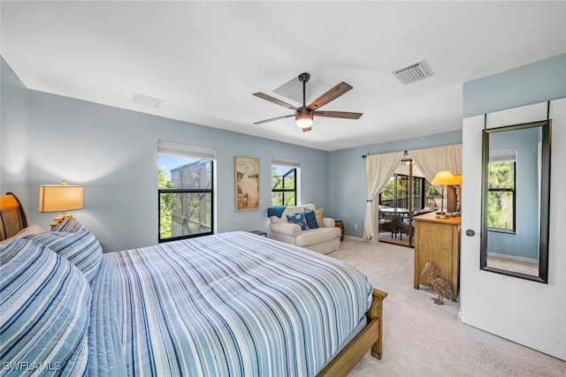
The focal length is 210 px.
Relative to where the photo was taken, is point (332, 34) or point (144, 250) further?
point (144, 250)

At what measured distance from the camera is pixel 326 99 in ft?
6.55

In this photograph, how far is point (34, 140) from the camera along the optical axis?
235 cm

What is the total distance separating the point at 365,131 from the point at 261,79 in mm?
2597

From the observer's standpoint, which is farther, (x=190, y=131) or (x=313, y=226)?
(x=313, y=226)

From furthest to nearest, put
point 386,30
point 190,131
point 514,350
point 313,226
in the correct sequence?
point 313,226
point 190,131
point 514,350
point 386,30

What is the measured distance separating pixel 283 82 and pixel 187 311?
2.12 metres

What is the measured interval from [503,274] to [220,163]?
3.93 metres

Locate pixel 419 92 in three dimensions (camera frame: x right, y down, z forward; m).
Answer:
(1.57, -1.11, 2.43)

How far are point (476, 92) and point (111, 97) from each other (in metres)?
4.04

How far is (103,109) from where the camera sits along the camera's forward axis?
276cm

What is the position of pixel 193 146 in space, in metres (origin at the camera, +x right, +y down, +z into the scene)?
(-1.51, -0.71, 3.55)

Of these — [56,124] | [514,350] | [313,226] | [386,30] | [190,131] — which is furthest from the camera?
[313,226]

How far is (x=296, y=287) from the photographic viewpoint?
1325mm

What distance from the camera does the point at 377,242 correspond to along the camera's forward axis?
17.0ft

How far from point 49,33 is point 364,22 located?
2.23m

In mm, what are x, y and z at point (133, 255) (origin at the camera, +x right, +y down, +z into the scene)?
(-1454, 652, 2045)

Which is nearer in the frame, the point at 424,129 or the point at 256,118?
the point at 256,118

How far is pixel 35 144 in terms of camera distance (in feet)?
7.74

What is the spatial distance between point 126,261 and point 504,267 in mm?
3427

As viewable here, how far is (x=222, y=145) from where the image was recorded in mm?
3896

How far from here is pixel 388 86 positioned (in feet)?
7.47

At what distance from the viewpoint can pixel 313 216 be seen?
4707 millimetres
